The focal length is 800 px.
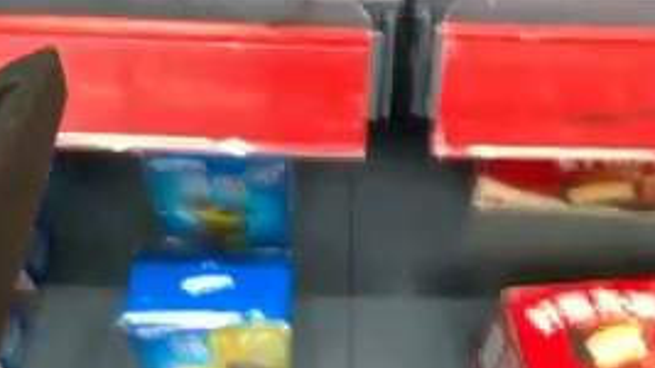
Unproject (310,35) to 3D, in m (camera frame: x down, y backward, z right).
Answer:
(-0.041, -0.220, -0.005)

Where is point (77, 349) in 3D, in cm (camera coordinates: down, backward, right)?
(11.4, -57.5, -17.5)

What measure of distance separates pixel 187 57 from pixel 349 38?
0.046m

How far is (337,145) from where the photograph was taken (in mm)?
241

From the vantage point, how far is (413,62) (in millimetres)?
231

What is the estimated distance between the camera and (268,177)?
1.740ft

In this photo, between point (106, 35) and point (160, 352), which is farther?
point (160, 352)

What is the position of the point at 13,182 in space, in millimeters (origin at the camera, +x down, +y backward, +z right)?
(0, -102, -40)

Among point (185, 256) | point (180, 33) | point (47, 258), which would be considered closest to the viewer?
point (180, 33)

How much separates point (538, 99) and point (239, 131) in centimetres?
8.7

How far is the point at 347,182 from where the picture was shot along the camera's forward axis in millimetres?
646

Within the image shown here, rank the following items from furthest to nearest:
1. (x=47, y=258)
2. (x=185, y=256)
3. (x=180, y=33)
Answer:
(x=47, y=258), (x=185, y=256), (x=180, y=33)

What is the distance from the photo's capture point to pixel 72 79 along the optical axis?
233 millimetres

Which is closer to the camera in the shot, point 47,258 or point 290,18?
point 290,18

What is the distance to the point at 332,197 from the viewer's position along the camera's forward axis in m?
0.639

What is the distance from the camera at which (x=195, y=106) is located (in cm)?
23.7

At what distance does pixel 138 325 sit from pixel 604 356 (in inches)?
10.35

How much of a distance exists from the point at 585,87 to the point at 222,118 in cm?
10.4

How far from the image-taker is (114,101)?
0.238 m

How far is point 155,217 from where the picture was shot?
0.622m

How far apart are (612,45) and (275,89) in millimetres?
94

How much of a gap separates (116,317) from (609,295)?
1.095 ft

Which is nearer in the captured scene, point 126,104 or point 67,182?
point 126,104
